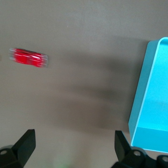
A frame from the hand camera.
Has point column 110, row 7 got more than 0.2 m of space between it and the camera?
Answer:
yes
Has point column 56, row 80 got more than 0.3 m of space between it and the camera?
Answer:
yes
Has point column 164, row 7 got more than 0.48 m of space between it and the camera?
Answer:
no
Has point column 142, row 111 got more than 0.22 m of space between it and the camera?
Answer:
yes
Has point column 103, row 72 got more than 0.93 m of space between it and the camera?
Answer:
no
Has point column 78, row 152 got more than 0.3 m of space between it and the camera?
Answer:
yes
